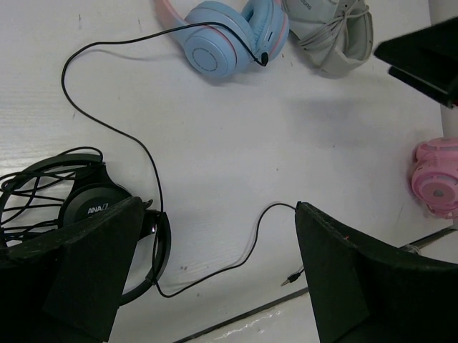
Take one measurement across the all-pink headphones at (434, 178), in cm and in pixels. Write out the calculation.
Physical size ≈ 16.2 cm
Endpoints: (434, 138), (434, 214)
Size in the image = 214 - 138 = 76 px
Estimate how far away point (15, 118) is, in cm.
26.6
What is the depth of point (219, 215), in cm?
37.1
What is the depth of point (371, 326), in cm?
7.1
